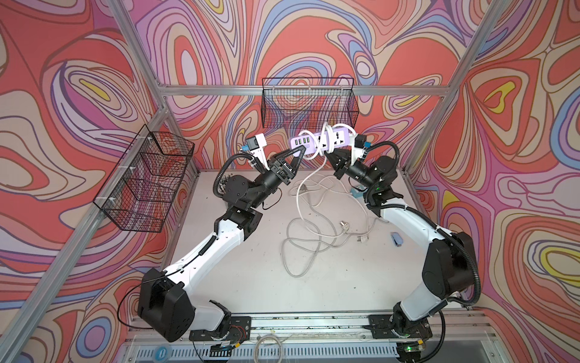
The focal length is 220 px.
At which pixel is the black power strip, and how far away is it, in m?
(317, 223), 1.012 m
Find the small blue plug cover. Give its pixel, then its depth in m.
(396, 239), 0.934 m
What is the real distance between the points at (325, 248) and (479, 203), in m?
0.577
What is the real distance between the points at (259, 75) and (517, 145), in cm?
89.3
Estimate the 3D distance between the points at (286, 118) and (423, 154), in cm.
71.6
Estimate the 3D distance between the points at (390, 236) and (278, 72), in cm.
82.8
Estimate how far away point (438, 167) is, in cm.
100.4
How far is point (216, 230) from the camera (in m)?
0.508
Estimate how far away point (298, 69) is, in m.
0.876
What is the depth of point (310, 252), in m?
0.920
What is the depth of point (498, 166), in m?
0.706
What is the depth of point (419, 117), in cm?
103.0
